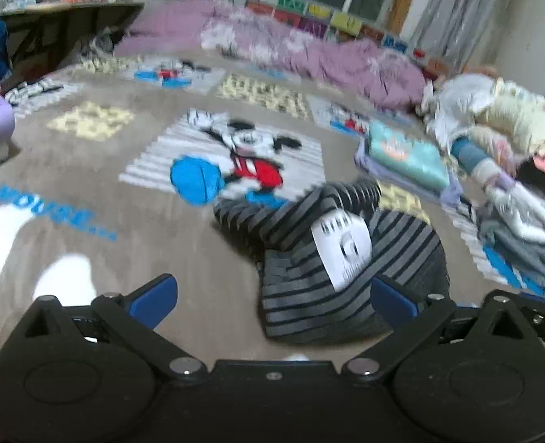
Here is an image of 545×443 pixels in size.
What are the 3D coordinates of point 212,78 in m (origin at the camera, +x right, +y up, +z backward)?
(-0.196, 0.461, -0.884)

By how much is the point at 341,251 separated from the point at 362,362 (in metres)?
0.17

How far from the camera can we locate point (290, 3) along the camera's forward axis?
1.44 meters

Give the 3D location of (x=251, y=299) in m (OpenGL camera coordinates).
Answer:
(-0.020, -0.076, -0.284)

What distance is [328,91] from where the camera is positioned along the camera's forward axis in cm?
123.3

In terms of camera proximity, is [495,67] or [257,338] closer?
[257,338]

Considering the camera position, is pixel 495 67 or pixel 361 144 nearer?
pixel 361 144

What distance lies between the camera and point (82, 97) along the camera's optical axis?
53.0cm

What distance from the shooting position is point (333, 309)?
0.750ft

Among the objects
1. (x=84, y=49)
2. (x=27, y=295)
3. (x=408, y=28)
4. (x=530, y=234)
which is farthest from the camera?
(x=408, y=28)

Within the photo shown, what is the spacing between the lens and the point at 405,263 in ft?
0.80

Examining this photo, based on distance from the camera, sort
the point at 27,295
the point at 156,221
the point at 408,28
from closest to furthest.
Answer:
the point at 27,295, the point at 156,221, the point at 408,28

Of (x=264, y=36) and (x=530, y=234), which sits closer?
(x=530, y=234)

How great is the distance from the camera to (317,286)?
0.755 feet

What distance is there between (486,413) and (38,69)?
2235mm

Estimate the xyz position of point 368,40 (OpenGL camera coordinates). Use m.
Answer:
(0.577, 1.071, -1.496)

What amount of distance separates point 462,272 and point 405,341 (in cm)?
46.3

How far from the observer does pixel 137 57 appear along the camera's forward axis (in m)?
0.94

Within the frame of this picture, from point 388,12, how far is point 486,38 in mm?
749

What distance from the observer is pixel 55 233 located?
0.26 meters

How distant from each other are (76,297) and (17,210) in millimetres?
148

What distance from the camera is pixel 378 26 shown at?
60.12 inches

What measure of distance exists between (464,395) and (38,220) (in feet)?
1.20
